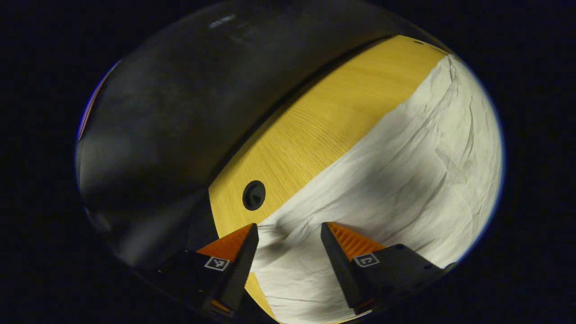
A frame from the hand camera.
Measured from the camera, the closer of the surface at (339,210) and the surface at (218,256) is the surface at (218,256).
Relative to the camera, the surface at (393,195) sits at a depth of 10.5 centimetres.
With the surface at (235,262) set to zero depth, the surface at (382,237) sits at 2.6 centimetres.
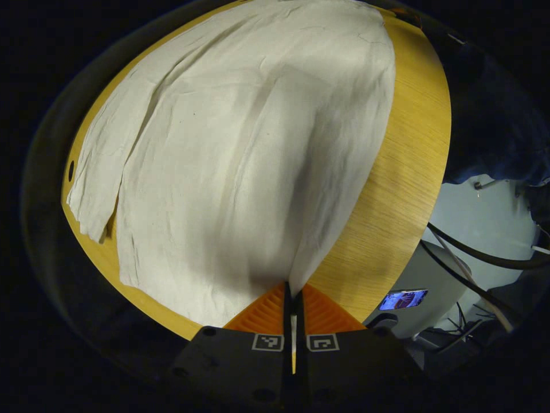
Measured from the camera, the closer of the wooden bench at (403,190) and the surface at (144,201) is the wooden bench at (403,190).
Relative to the camera, the surface at (392,303) sits at a depth of 36.6 centimetres.
With the surface at (306,264) set to zero depth, the surface at (142,180) sits at 2.4 centimetres.
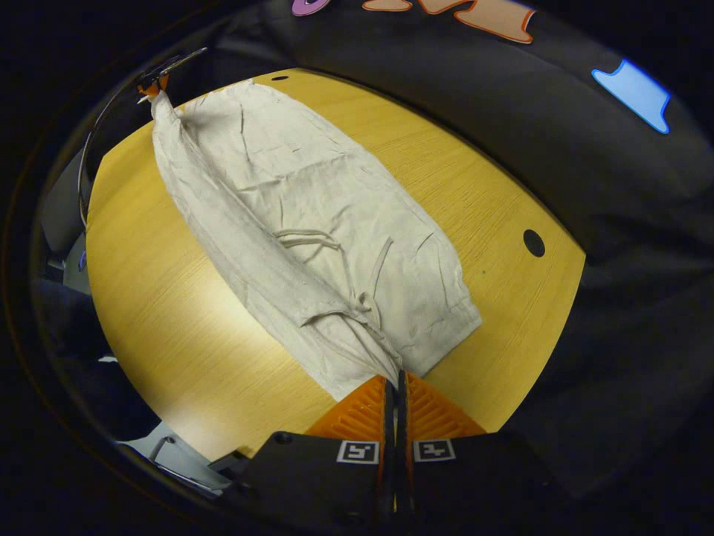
Measured from the camera, the closer of the drawstring at (325,238) and the surface at (443,408) is the surface at (443,408).
Relative to the camera, the surface at (221,228) sits at a depth of 22.7 centimetres.
